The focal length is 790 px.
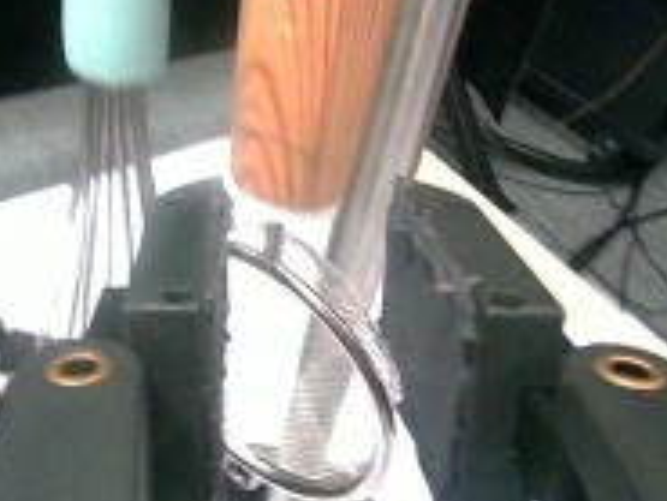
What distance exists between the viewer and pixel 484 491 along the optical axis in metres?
0.083

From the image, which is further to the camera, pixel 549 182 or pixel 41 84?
pixel 549 182

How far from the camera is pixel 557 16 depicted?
163.9cm

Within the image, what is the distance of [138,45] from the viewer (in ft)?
0.512

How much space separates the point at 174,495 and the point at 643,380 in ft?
0.149

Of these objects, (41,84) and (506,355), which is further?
(41,84)

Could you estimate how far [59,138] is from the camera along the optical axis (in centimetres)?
135.5

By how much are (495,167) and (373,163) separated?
5.092ft

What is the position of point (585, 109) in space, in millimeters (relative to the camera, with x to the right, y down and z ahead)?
(508, -289, 1667)

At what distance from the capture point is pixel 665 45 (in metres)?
1.490

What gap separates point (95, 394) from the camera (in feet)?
0.211

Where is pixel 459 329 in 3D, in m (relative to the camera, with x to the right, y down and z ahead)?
(0.012, 0.008, 0.078)

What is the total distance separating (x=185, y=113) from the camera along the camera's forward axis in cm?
147.2

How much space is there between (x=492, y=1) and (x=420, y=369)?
159.1 centimetres

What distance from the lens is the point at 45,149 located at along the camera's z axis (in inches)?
52.19

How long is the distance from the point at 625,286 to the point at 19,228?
125.8 cm

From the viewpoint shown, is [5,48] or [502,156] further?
[502,156]

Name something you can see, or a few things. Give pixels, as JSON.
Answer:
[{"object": "ring", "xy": [315, 365]}]
